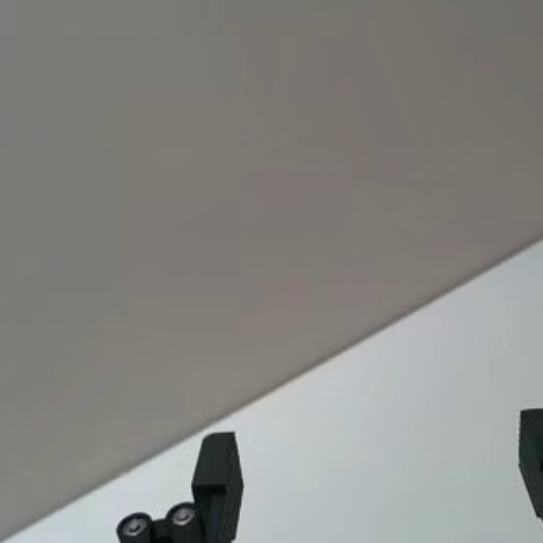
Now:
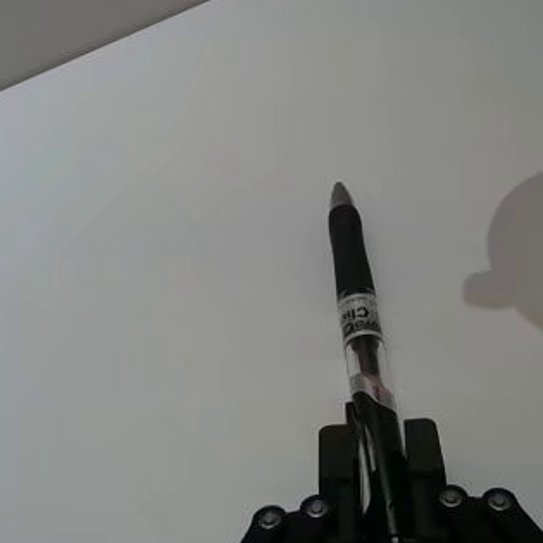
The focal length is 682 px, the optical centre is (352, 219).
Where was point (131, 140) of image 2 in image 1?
[421, 423]
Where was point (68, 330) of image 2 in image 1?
out of view
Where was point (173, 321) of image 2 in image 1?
out of view
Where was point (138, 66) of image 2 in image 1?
[416, 349]
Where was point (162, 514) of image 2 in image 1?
out of view
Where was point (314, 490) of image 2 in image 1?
out of view
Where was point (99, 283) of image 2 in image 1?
out of view
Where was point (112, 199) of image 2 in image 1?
[413, 482]
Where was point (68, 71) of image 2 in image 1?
[358, 354]
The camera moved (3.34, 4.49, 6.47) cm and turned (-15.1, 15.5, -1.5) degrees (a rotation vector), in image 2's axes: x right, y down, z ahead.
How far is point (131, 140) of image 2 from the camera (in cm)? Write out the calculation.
Match in image 1: (421, 423)
Lens distortion: small
With the camera's turn undone = (421, 423) rotated by (15.1, -15.5, 1.5) degrees = (232, 237)
Shift in x = 232 − 131 = 101 px
Pixels from centre = 232 − 352 = -120 px
Depth = (focal length × move right − pixels from centre × move ahead) ÷ shift = (682 × 3.34 − (-120) × 6.47) ÷ 101 = (2277.88 − (-776.4)) ÷ 101 = 3054.28 ÷ 101 = 30.2 cm
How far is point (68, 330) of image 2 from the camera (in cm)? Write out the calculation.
Match in image 1: out of view, so can't triangulate
Depth by eye ≈ 23.5 cm
